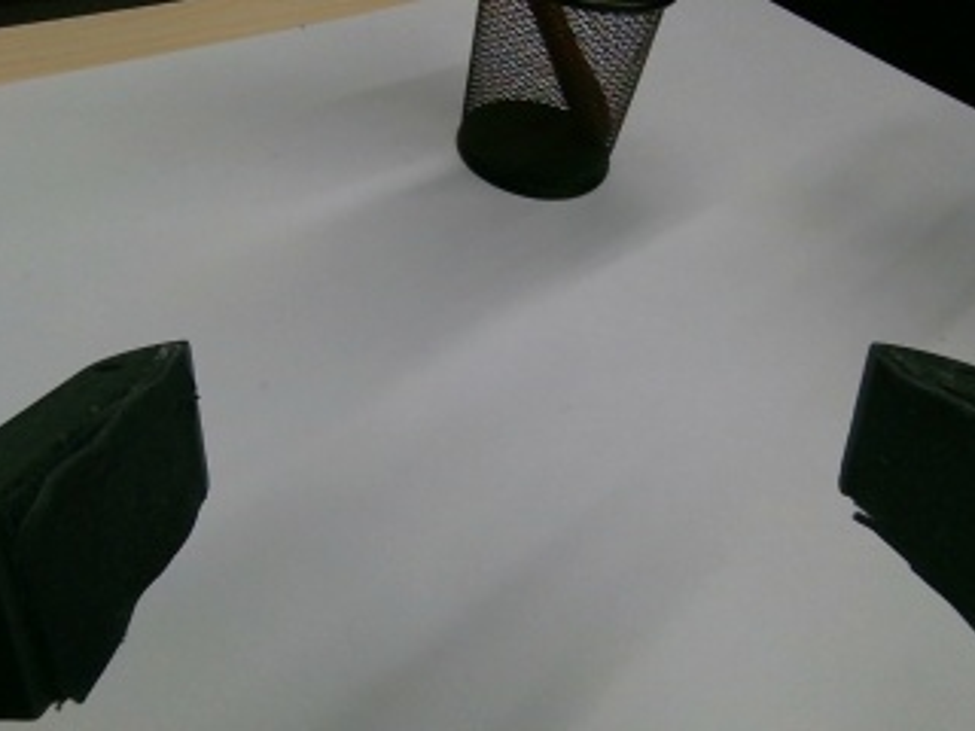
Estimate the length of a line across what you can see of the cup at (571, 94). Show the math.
True size ~ 7.8 cm
Edge pixels: (466, 78), (629, 104)
Size in pixels = sqrt((629 - 466)**2 + (104 - 78)**2) = 165 px
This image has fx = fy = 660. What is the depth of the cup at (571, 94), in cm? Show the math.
Depth = focal length * true size / size in pixels = 660 * 7.8 / 165 = 31.2 cm
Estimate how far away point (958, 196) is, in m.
0.41
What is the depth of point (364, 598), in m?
0.20
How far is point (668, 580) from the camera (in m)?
0.22
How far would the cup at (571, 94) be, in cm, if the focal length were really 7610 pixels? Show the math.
Depth = focal length * true size / size in pixels = 7610 * 7.8 / 165 = 359.7 cm
